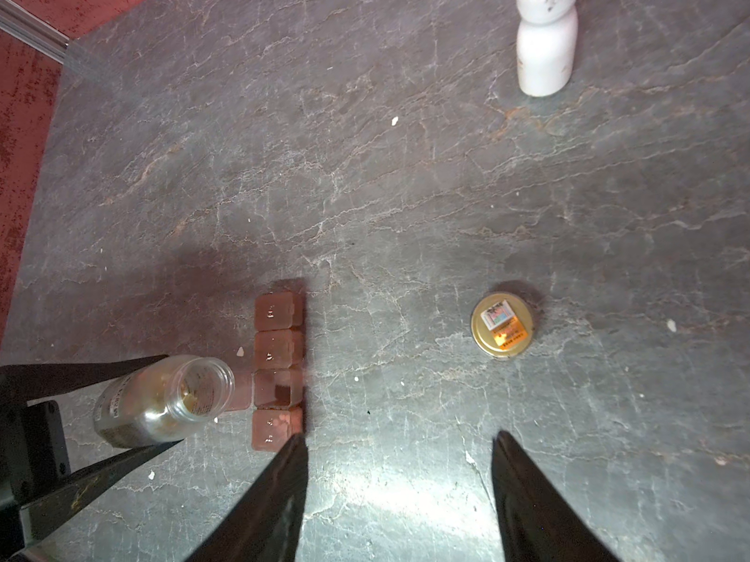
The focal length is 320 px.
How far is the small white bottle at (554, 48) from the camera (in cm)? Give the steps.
Real span ≈ 3.4 cm
Edge pixels: (516, 48), (575, 48)
Apparent span = 575 - 516 = 59 px
Depth = focal length · real span / apparent span = 320 · 3.4 / 59 = 18.4 cm
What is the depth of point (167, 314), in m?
0.348
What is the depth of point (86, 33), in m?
0.579
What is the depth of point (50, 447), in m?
0.212
